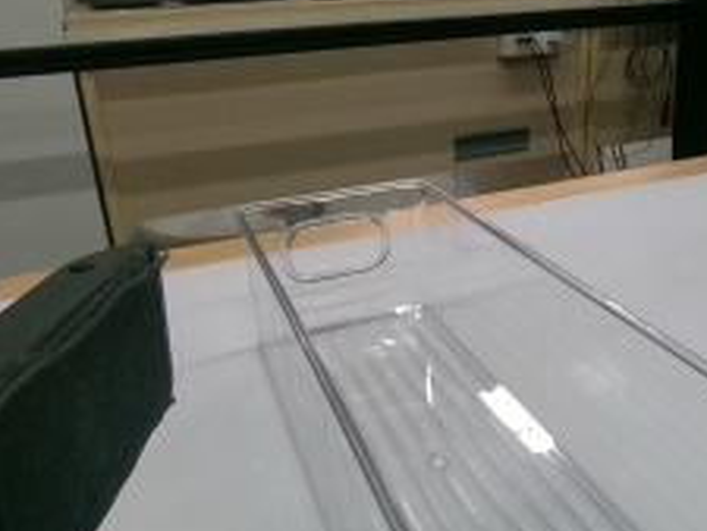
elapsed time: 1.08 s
**Using depth, how far is the spot seen at (498, 400) from pixel (410, 86)?**
53.2 in

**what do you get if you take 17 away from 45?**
45 minus 17 is 28.

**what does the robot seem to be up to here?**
maybe reaching toward a container

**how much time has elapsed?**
1.08 s

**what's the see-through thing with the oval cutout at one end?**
a clear plastic bin

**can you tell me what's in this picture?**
an empty clear plastic bin sits on a white-covered table, with a dark object at the left and a tan panel and some cables in the background.

**does pixel (611, 447) sit closer to the lens than the spot seen at (498, 400) does
(yes/no)**
yes

